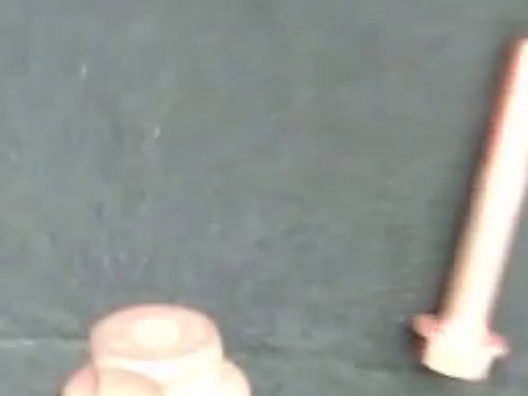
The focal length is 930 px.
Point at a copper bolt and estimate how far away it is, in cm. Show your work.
Pixel: (458, 343)
Edges: (453, 375), (511, 57)
Size in pixels = √((511 - 453)² + (375 - 57)²) = 323 px
Real size ≈ 6.9 cm
Distance = focal length × real size / size in pixels = 930 × 6.9 / 323 = 19.9 cm
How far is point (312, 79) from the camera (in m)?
0.197
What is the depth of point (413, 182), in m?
0.205
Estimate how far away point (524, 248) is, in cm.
21.0
